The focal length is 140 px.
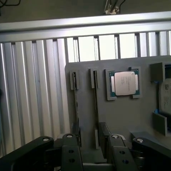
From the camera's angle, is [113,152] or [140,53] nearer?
[113,152]

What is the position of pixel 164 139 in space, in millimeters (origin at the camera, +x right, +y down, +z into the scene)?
(155, 108, 283)

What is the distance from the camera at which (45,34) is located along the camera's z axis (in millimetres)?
265

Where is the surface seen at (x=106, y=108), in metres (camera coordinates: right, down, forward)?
(0.040, 0.043, 0.271)

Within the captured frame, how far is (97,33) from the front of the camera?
10.71 inches

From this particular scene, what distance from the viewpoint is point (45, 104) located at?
0.271m

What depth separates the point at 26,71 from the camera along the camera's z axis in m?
0.267

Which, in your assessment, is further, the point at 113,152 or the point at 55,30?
the point at 55,30

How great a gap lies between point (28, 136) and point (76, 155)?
22.7 centimetres

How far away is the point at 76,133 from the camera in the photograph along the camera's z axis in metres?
0.118

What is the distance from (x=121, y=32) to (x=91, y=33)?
0.059 meters

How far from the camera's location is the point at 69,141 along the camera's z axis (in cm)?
10.0

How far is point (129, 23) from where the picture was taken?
27.9 cm

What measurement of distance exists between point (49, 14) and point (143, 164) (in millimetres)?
1208

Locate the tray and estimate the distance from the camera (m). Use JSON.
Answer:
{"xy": [131, 117], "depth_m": 0.276}

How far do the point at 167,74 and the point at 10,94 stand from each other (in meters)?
0.288

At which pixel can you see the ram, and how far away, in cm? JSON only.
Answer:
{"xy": [94, 93], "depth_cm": 26.8}

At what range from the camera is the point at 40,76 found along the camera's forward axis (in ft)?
0.879

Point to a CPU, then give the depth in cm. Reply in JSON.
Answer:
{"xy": [124, 83], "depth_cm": 25.8}

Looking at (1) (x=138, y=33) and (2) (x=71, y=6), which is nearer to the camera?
(1) (x=138, y=33)
